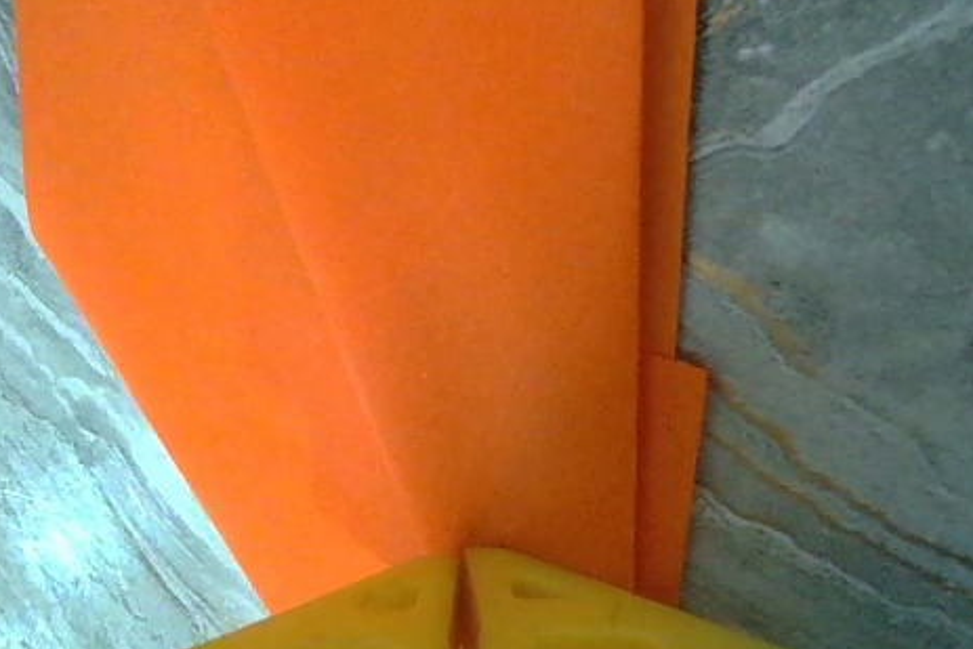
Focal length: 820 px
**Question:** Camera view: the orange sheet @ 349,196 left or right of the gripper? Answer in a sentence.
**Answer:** With the gripper as reference, the orange sheet @ 349,196 sits to the left.

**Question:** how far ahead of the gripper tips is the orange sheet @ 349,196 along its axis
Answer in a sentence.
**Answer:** The remaining forward travel before the fingers are even with the orange sheet @ 349,196 is 0.6 centimetres.

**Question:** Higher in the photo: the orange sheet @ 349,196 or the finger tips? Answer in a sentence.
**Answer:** In the photo, the orange sheet @ 349,196 appears higher than the finger tips.

